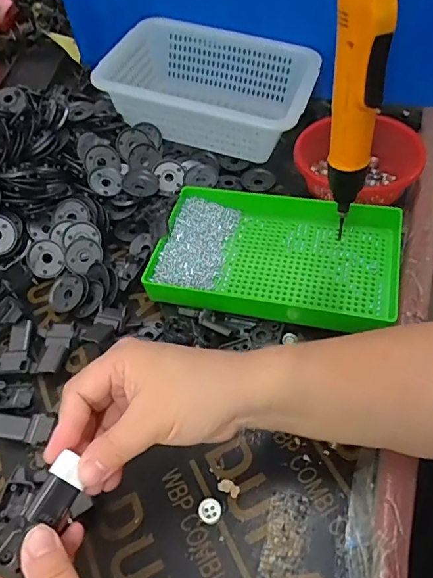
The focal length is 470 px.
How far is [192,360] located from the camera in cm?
30.1

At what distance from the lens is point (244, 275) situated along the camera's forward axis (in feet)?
1.647

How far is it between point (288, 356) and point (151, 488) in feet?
0.564

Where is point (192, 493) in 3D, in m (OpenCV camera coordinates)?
(-0.019, 0.165, 0.382)

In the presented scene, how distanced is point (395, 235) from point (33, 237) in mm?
398

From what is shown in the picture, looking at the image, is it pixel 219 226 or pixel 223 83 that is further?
pixel 223 83

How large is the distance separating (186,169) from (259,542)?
1.383ft

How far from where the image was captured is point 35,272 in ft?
1.758

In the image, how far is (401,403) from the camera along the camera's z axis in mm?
329

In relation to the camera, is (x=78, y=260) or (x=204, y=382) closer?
(x=204, y=382)

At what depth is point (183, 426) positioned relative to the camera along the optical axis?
29.2cm

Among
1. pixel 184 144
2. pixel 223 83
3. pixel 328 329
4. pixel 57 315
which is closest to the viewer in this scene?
pixel 328 329

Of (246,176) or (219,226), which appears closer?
(219,226)

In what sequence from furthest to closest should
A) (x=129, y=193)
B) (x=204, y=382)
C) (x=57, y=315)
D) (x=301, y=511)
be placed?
(x=129, y=193), (x=57, y=315), (x=301, y=511), (x=204, y=382)

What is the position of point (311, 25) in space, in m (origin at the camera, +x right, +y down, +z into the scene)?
(0.122, -0.339, 0.615)

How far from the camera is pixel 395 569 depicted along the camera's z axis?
1.099ft

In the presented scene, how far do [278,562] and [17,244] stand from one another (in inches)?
16.06

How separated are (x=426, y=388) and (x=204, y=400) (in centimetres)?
15.8

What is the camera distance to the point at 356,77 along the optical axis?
1.101 feet

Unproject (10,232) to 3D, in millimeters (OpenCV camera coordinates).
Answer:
(-227, -62, 521)

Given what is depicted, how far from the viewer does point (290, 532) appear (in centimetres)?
35.9

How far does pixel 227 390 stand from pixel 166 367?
0.133ft

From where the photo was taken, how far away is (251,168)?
0.615m
